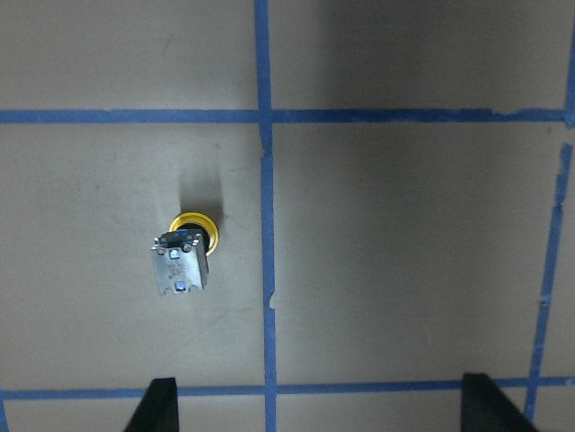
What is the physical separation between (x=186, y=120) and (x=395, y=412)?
320 millimetres

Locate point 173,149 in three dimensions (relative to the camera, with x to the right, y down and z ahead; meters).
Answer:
(-0.088, -0.051, 0.356)

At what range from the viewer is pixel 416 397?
42.9cm

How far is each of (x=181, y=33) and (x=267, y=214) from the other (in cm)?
14.9

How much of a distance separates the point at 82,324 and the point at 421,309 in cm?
29.0

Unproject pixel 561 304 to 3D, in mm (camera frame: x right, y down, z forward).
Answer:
(241, 78, 412)

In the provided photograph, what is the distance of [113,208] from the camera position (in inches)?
14.40

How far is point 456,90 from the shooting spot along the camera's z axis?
1.169ft

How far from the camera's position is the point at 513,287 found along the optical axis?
15.93 inches

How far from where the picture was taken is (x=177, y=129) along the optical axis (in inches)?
13.86

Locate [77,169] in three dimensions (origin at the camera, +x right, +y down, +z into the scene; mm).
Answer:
(-161, -36, 356)

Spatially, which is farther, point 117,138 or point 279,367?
point 279,367

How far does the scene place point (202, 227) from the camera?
1.170 ft

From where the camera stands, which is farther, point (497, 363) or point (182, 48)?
point (497, 363)

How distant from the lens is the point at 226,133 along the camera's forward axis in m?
0.355

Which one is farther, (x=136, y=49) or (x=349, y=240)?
(x=349, y=240)

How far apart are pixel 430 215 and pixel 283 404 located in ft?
0.702

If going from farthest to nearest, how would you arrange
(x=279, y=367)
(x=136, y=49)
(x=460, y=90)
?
1. (x=279, y=367)
2. (x=460, y=90)
3. (x=136, y=49)

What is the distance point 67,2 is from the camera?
324 mm

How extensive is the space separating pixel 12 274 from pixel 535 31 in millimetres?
449

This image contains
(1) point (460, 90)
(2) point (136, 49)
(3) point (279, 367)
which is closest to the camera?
(2) point (136, 49)

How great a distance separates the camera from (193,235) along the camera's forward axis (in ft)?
1.031

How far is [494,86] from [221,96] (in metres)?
0.207
